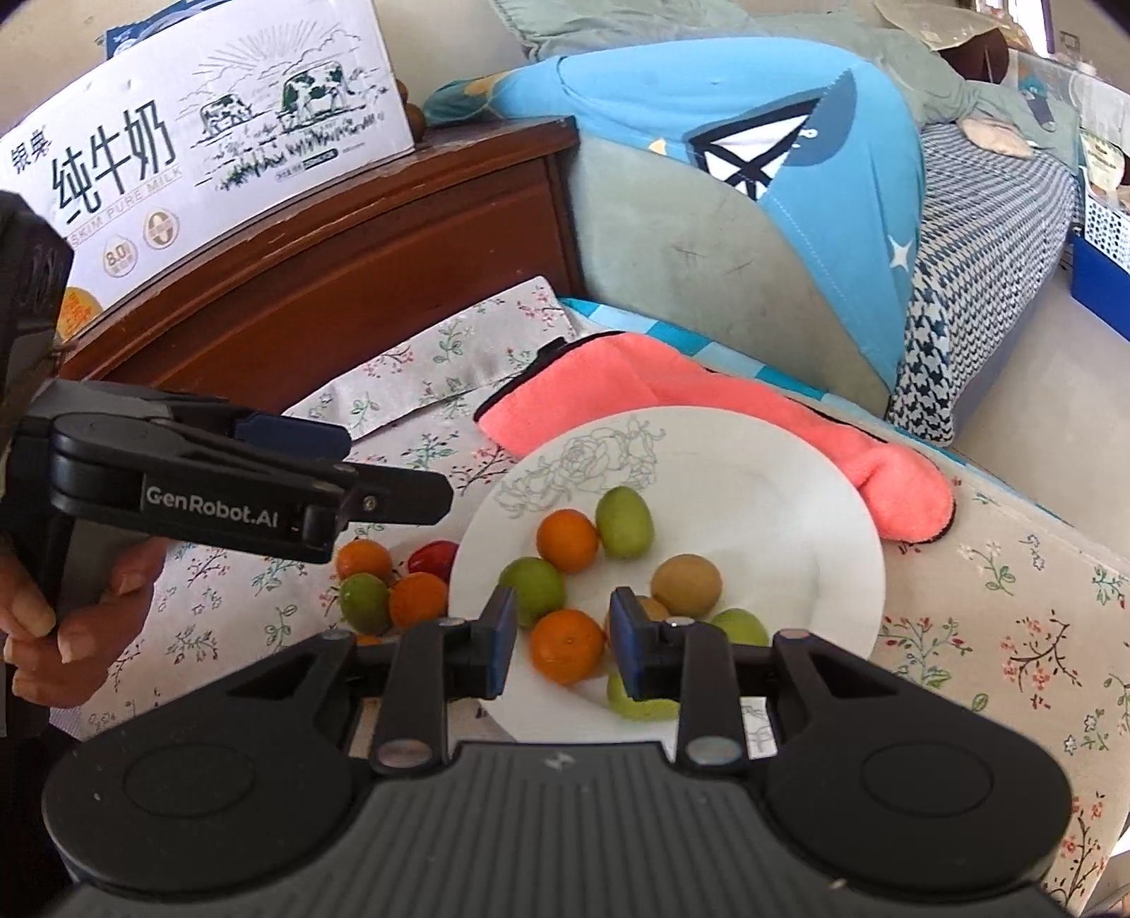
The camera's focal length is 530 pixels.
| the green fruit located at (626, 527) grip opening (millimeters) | 25 |
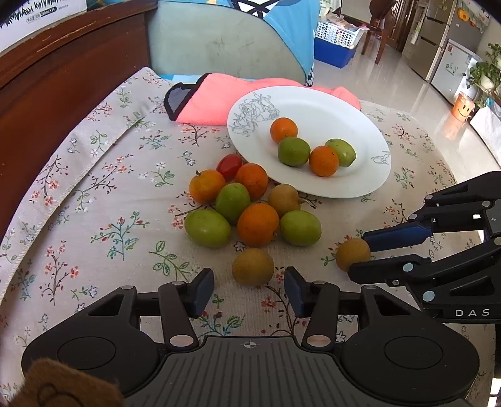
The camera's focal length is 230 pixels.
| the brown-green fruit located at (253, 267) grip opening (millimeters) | 29 |
